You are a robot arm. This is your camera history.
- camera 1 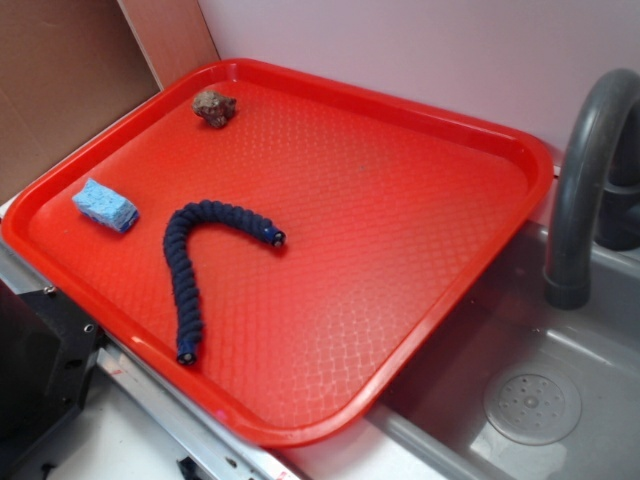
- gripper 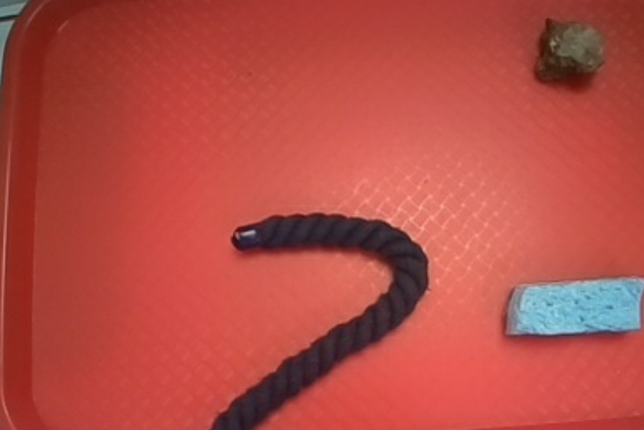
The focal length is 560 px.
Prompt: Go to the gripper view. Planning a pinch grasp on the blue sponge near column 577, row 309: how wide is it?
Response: Approximately 28 millimeters.

